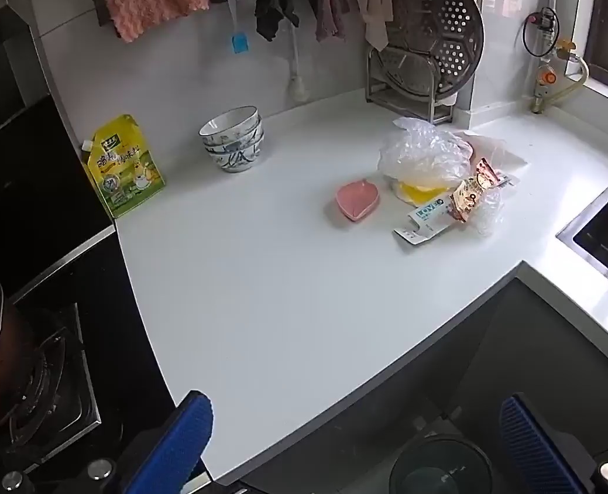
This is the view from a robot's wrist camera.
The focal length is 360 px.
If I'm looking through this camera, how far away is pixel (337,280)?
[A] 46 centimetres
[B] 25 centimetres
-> A
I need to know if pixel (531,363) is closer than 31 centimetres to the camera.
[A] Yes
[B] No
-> B
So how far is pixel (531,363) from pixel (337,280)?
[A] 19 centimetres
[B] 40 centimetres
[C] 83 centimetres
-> B
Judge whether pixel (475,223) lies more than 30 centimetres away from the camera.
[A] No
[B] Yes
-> B
